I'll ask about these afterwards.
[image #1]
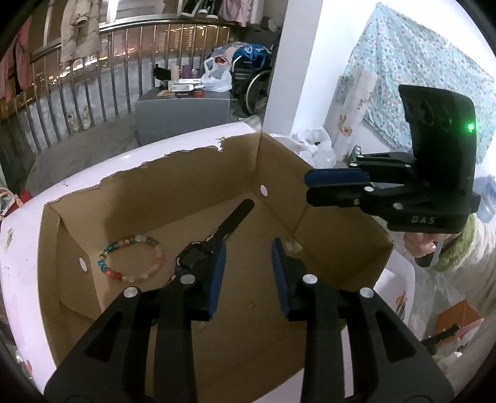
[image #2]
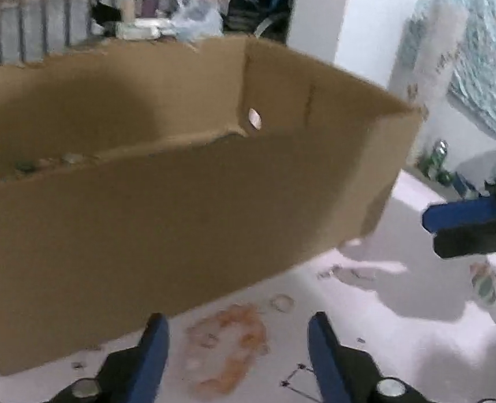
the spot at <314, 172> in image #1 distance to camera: 154 mm
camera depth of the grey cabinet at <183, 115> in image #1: 941 mm
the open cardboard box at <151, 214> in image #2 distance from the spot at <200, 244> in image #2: 36 mm
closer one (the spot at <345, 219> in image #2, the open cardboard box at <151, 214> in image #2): the open cardboard box at <151, 214> in image #2
